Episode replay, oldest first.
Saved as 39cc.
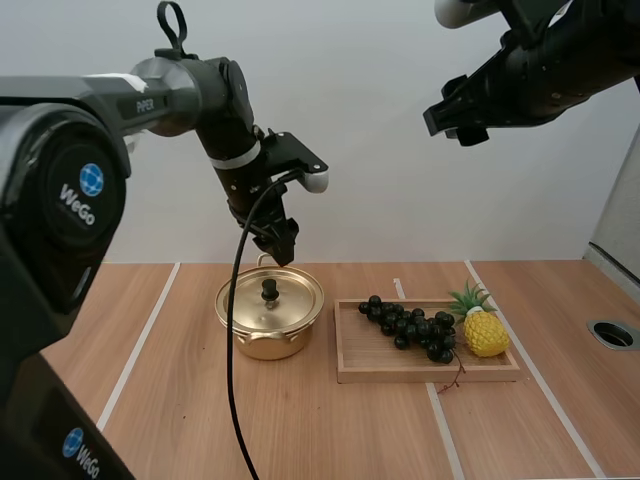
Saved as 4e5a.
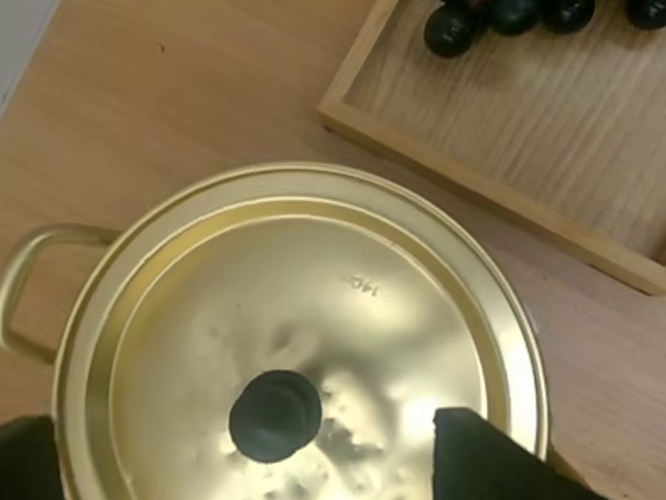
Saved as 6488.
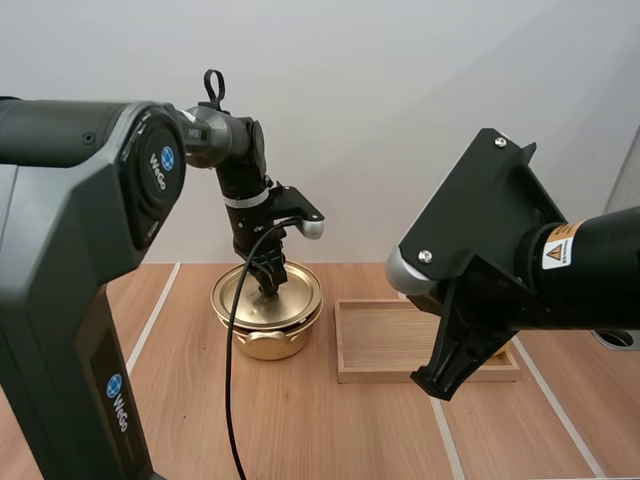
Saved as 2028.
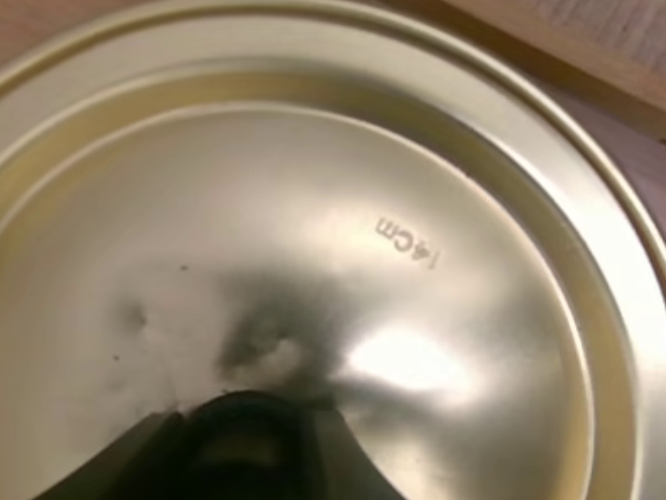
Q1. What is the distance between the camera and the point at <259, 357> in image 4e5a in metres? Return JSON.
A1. {"value_m": 0.224}

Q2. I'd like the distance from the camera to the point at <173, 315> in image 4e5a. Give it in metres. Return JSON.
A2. {"value_m": 0.234}

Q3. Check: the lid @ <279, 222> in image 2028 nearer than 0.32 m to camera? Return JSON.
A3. {"value": true}

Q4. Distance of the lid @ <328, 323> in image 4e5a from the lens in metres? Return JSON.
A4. {"value_m": 0.224}

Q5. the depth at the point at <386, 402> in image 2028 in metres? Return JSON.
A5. {"value_m": 0.137}

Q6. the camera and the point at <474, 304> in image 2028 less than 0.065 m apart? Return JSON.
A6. {"value": false}

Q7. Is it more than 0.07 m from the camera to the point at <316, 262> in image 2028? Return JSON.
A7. {"value": true}

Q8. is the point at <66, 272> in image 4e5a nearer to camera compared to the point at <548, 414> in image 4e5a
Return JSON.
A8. {"value": false}

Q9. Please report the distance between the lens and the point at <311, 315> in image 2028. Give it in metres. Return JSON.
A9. {"value_m": 0.136}

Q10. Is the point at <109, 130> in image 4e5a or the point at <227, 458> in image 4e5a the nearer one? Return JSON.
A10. {"value": "point at <227, 458> in image 4e5a"}

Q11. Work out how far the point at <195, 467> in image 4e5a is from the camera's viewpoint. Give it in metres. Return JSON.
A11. {"value_m": 0.224}

